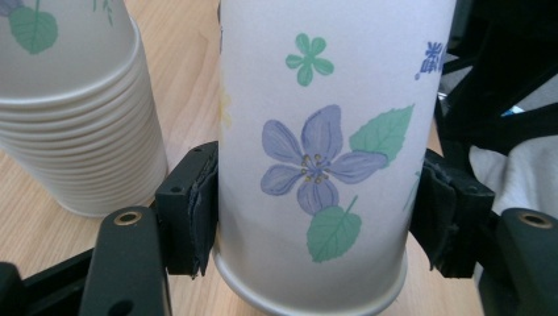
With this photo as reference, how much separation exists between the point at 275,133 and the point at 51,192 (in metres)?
0.158

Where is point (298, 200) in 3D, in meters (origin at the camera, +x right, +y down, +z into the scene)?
(0.005, 0.010, 0.067)

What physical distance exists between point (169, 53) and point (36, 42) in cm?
20.1

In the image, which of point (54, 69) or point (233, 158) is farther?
point (54, 69)

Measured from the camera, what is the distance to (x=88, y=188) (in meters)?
0.147

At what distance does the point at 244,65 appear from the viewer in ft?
0.207

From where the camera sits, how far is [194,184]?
74 millimetres

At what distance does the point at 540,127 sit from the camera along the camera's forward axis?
10.50 inches

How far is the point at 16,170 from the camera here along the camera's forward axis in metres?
0.182

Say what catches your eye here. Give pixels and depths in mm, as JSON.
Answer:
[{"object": "paper cup", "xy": [316, 158], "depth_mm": 63}]

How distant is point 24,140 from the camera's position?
11.0 centimetres

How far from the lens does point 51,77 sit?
9.4 cm

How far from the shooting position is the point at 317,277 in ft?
0.239

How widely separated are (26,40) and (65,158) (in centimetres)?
5.6

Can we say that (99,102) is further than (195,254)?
Yes

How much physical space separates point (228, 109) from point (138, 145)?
9.8 cm

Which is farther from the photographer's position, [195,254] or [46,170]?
[46,170]

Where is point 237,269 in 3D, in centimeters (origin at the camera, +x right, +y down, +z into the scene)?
(-1.2, 3.2, 8.2)
